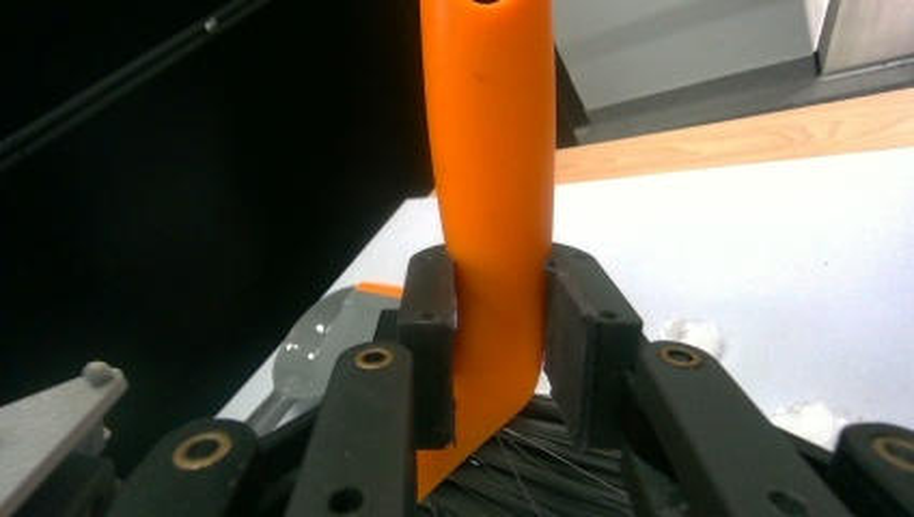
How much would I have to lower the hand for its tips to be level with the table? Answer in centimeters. 17.1 cm.
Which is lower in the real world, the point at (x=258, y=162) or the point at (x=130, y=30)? The point at (x=258, y=162).
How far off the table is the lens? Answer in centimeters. 23.5 cm.
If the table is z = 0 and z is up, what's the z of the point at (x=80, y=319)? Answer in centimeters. 15.5 cm.
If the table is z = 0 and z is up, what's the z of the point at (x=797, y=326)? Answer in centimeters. 0.0 cm.
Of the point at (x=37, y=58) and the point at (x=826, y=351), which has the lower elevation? The point at (x=826, y=351).
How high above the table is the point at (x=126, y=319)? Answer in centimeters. 12.3 cm.
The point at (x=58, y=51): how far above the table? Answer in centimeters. 36.2 cm.
